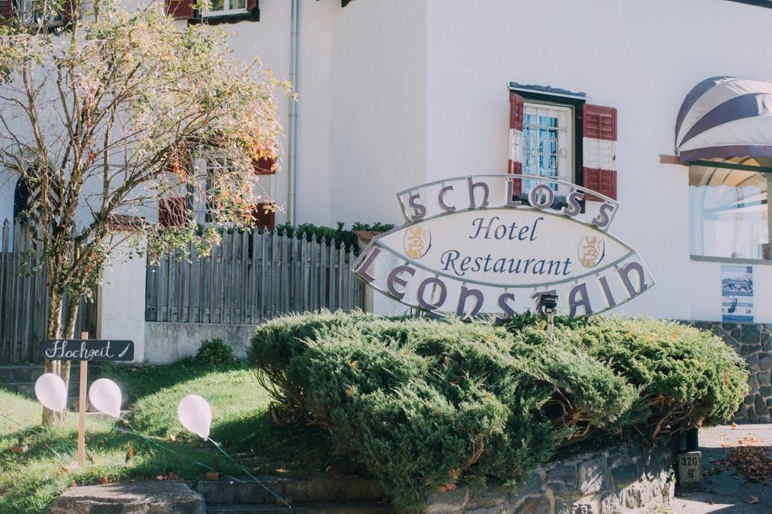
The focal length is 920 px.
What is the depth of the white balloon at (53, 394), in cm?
730.1
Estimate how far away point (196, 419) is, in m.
6.895
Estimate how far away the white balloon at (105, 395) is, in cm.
709.0
